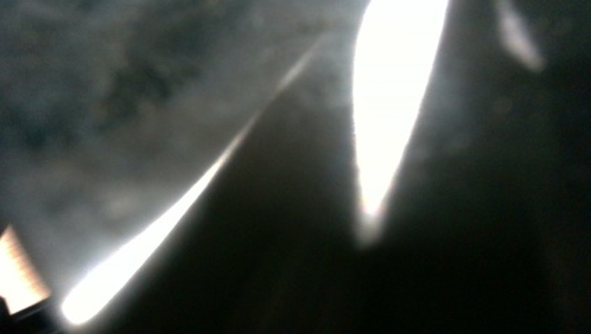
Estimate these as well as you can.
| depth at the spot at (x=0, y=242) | 15.2 cm |
